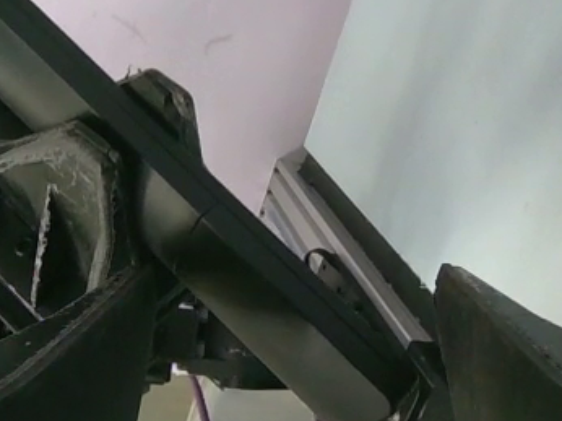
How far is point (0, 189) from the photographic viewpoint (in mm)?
192

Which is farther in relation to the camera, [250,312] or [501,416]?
[250,312]

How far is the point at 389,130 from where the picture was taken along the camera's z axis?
1.868 ft

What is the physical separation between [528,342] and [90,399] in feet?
0.23

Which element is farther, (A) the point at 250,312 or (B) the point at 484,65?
(B) the point at 484,65

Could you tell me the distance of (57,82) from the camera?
0.14m

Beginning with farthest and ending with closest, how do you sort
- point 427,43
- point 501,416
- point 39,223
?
point 427,43, point 39,223, point 501,416

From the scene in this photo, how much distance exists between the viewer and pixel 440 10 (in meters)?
0.52

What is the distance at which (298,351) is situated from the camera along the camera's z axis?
5.21 inches

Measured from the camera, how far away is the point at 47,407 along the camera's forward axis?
88mm

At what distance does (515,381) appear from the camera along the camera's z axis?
0.309 feet

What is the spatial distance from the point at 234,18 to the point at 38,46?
0.59 meters

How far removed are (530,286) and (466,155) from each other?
118 millimetres

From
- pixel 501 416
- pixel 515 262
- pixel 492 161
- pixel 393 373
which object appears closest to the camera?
pixel 501 416

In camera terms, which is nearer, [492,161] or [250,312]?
[250,312]

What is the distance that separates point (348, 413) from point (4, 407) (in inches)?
3.01

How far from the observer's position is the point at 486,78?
450 mm

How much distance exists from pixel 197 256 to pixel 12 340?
4.6cm

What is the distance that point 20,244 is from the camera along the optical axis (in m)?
0.19

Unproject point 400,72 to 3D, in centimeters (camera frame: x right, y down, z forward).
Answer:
(10.8, -12.4, 56.8)

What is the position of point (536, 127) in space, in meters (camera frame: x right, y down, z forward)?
(0.161, -0.052, 0.395)

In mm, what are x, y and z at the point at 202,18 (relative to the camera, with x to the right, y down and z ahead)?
(-86, -210, 695)

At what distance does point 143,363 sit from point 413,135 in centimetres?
42.5
